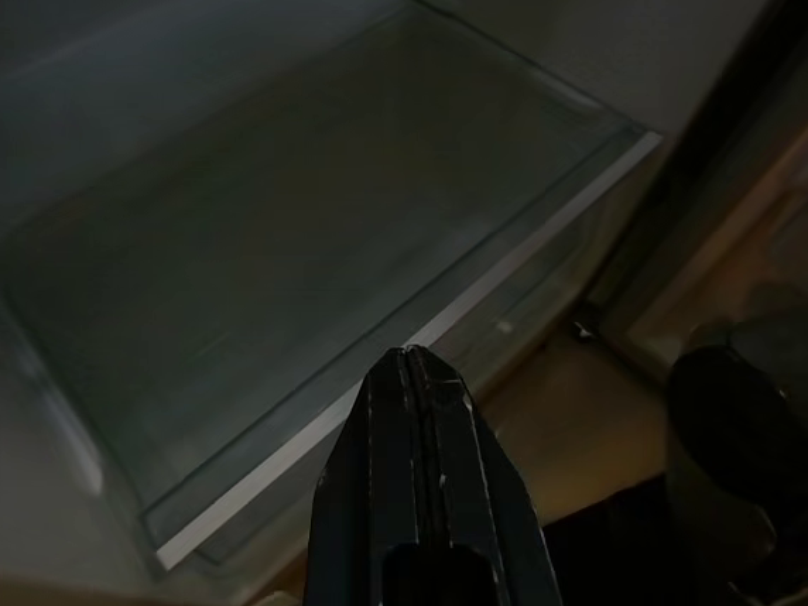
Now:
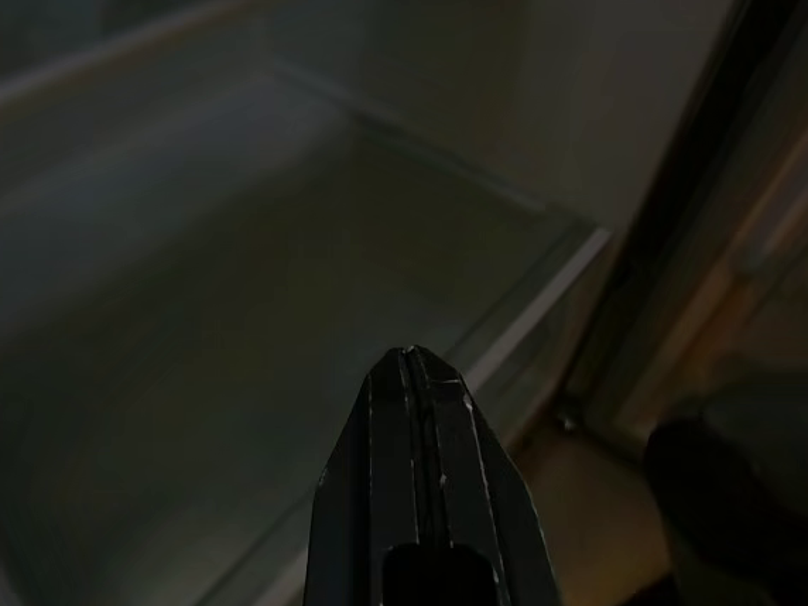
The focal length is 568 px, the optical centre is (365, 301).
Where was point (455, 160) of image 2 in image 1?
[509, 51]
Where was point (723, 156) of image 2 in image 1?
[795, 61]
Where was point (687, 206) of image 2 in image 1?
[744, 116]
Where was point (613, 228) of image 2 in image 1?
[663, 134]
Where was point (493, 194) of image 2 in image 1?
[544, 90]
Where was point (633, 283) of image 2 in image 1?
[673, 194]
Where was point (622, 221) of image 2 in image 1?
[673, 127]
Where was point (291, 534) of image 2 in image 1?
[324, 387]
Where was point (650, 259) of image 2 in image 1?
[695, 170]
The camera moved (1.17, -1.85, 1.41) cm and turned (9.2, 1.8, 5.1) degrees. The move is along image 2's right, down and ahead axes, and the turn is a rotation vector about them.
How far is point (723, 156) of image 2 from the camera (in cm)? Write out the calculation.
Match in image 1: (795, 61)
Lens distortion: small
With the camera's turn undone = (795, 61) rotated by (-9.2, -1.8, -5.1) degrees = (728, 133)
Parallax in y = 133 - 156 = -23 px
Pixels from centre = 133 - 301 = -168 px
Depth = (focal length * move down - pixels from centre * move ahead) / parallax = (568 * (-1.85) - (-168) * 1.41) / (-23) = (-1050.8 - (-236.88)) / (-23) = -813.92 / (-23) = 35.4 cm
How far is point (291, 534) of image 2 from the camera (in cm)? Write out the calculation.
Match in image 1: (324, 387)
Lens distortion: small
With the camera's turn undone = (324, 387) rotated by (-9.2, -1.8, -5.1) degrees = (316, 488)
Parallax in y = 488 - 534 = -46 px
Pixels from centre = 488 - 301 = 187 px
Depth = (focal length * move down - pixels from centre * move ahead) / parallax = (568 * (-1.85) - 187 * 1.41) / (-46) = (-1050.8 - 263.67) / (-46) = -1314.47 / (-46) = 28.6 cm
